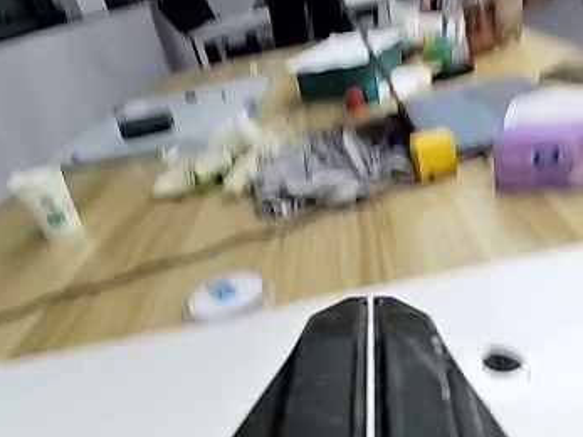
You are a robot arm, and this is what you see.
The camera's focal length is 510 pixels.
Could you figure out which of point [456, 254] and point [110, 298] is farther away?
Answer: Point [110, 298] is deeper.
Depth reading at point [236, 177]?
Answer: The depth is 74.2 centimeters.
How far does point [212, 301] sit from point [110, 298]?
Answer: It's about 13.8 centimeters.
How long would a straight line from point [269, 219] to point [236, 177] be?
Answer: It's about 13.4 centimeters.
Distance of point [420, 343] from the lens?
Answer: 7.2 centimeters, roughly.
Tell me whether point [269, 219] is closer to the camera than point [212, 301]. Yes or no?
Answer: No
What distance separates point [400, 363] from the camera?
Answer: 6.9 centimeters, roughly.
